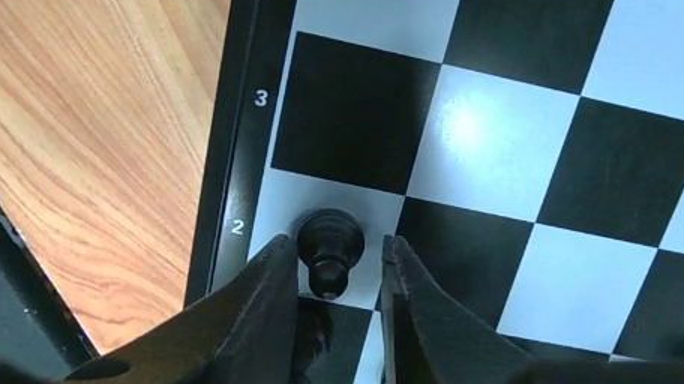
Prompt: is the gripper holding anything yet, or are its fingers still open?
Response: nothing clearly held, fingers open

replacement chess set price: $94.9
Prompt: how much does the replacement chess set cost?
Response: $94.9

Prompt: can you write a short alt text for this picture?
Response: a gripper reaches down toward a black chess piece on a black and white board.

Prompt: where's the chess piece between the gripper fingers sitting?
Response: it's on a white square next to the number 2 on the board's edge.

